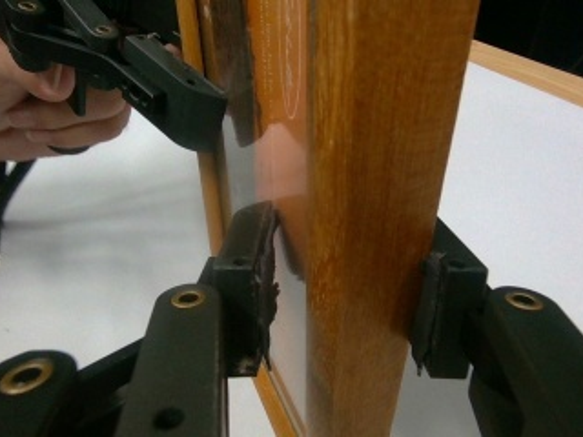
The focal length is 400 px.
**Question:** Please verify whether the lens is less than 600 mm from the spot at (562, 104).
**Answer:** yes

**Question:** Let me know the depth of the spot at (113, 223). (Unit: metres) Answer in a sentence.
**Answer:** The depth of the spot at (113, 223) is 0.320 m.

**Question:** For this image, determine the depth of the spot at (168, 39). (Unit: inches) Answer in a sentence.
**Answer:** Measured from the camera, the spot at (168, 39) is 7.0 in away.

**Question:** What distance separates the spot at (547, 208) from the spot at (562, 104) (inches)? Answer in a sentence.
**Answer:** The straight-line distance between the spot at (547, 208) and the spot at (562, 104) is 6.2 in.

